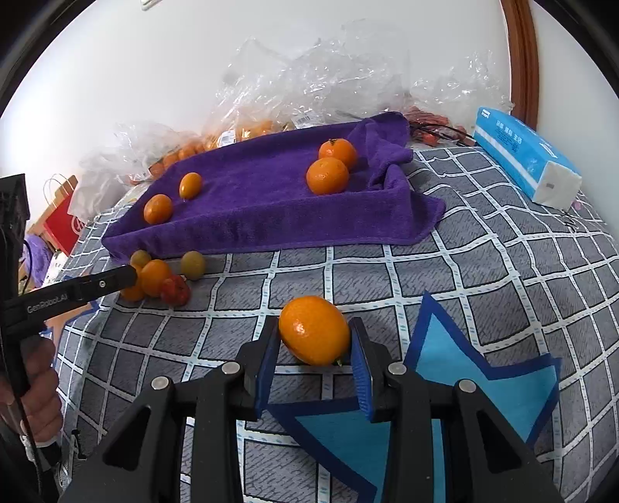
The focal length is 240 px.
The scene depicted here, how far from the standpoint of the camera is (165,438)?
4.4 centimetres

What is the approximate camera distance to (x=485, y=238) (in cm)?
14.2

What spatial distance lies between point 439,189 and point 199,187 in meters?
0.29

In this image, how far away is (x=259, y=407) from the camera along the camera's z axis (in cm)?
6.7

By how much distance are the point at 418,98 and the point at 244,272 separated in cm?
41.0

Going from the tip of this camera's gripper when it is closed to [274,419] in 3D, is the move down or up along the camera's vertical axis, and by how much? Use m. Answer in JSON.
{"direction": "down", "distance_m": 0.040}

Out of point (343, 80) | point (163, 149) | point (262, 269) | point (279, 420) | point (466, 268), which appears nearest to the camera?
point (279, 420)

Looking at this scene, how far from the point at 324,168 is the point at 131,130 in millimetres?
403

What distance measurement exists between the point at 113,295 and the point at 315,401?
233 mm

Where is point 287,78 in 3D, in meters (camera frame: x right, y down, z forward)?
(-0.050, -0.343, 0.343)

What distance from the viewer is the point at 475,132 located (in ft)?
0.81

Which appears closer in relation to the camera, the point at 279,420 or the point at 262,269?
the point at 279,420

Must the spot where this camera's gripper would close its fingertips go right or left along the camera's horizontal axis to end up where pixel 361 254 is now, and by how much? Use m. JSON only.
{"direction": "right", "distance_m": 0.033}

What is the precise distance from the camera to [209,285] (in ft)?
0.57

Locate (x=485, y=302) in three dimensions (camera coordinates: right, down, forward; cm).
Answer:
(10.6, 2.4, 11.9)

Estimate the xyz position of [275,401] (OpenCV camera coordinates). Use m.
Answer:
(-0.020, 0.070, 0.106)

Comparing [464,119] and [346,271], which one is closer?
[346,271]

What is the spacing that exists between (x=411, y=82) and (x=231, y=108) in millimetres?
361

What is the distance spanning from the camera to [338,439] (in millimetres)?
87

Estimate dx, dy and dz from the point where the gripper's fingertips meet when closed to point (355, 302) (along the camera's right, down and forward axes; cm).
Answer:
(2.4, -1.3, 1.3)

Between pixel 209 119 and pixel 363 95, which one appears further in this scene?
pixel 209 119

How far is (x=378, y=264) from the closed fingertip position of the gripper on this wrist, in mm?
64

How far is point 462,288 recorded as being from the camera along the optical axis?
13.0 centimetres

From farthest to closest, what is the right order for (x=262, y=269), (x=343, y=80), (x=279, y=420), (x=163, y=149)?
(x=163, y=149), (x=343, y=80), (x=262, y=269), (x=279, y=420)

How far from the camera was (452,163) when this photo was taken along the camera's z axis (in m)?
0.24

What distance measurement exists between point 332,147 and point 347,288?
0.522ft

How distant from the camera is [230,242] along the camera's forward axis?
188 millimetres
